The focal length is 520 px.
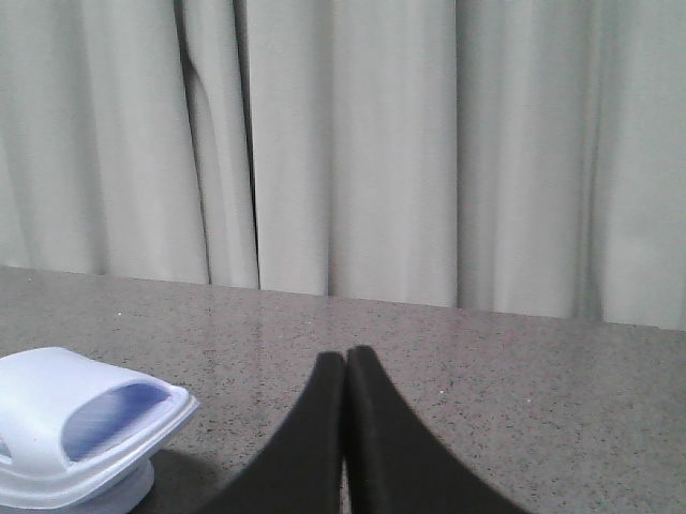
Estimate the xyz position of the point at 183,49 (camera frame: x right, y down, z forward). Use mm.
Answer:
(-213, -256, 688)

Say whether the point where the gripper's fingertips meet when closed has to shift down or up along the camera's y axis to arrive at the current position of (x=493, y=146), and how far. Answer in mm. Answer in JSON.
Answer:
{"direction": "up", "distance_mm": 148}

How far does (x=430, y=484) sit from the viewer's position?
6.6 centimetres

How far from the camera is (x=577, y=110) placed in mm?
585

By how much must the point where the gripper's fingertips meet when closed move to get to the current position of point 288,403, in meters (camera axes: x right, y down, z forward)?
(-0.050, 0.101, 0.327)

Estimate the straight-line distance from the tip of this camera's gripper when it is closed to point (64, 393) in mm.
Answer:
235

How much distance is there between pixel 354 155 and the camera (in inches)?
26.21

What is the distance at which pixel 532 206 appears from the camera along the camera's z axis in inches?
23.85

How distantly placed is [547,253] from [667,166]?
0.152 meters

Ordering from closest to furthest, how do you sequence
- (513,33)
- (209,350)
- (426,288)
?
(209,350) → (513,33) → (426,288)

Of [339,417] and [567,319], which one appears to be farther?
[567,319]

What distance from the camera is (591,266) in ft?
2.063

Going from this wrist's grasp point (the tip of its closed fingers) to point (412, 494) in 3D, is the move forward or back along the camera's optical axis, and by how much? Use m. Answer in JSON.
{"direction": "back", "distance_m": 0.053}

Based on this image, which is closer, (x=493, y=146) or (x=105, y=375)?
(x=105, y=375)

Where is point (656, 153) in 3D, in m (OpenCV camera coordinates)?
(0.333, -0.099, 0.569)

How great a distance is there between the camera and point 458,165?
0.629 metres

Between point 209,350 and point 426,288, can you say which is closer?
point 209,350

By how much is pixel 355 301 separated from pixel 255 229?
0.167 m

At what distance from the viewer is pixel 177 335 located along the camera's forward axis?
0.571m

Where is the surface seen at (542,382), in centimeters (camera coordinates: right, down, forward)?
(17.8, 12.4, 47.9)

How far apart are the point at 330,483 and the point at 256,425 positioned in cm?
37.1

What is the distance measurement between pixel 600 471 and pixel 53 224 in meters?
0.742

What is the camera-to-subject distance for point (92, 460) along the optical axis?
0.848 feet

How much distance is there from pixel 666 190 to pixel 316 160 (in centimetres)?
39.6

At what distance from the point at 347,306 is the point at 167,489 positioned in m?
0.341

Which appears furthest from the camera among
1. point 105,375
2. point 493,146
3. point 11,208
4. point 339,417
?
point 11,208

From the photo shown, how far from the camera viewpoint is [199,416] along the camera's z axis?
1.399 feet
